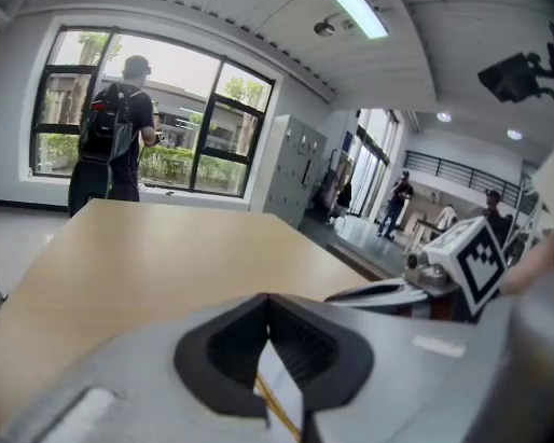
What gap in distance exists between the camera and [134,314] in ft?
0.608

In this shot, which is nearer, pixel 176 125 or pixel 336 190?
pixel 176 125

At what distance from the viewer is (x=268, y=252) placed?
0.546m

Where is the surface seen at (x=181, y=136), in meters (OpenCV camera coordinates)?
(-1.279, -1.158, 1.782)

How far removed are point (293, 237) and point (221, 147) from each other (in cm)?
205.4

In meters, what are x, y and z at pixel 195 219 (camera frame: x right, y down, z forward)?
(-0.325, -0.006, 0.595)

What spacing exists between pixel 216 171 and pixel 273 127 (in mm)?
1086

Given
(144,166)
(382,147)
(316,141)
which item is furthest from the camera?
(382,147)

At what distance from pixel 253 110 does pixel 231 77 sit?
1.998ft

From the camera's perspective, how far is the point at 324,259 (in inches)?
24.75

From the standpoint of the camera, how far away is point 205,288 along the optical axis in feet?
1.015

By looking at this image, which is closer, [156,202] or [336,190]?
[156,202]

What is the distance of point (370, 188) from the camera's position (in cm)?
500.0

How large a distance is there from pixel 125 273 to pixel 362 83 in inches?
124.86

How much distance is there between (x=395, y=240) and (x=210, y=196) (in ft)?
14.473

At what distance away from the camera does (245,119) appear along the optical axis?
2.160m

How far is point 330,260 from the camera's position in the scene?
2.084 ft

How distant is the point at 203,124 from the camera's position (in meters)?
1.839

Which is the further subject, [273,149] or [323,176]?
[323,176]

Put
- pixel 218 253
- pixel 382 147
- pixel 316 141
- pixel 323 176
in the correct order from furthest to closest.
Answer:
pixel 382 147 > pixel 323 176 > pixel 316 141 > pixel 218 253

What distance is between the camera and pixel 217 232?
0.560m

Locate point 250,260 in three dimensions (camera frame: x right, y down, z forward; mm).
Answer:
(-77, 116, 468)

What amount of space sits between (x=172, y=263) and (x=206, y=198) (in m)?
1.940
